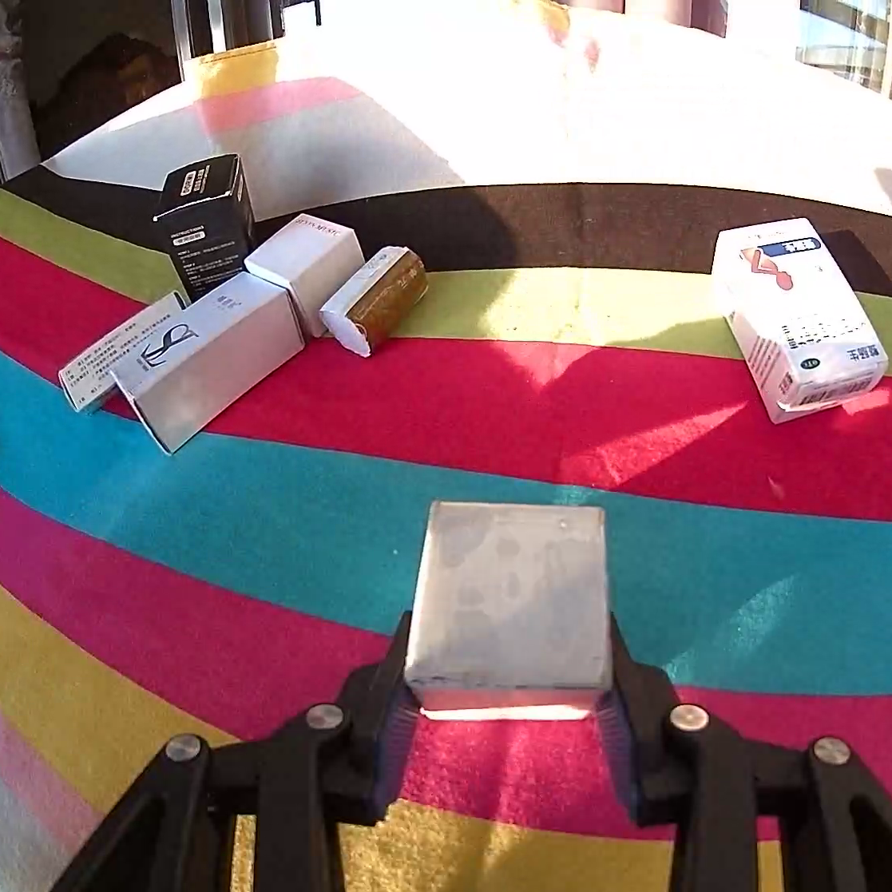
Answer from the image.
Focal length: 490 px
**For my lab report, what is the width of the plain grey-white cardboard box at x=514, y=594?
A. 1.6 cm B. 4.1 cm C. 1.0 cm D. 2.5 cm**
B

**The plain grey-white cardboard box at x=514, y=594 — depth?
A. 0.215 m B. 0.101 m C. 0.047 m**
B

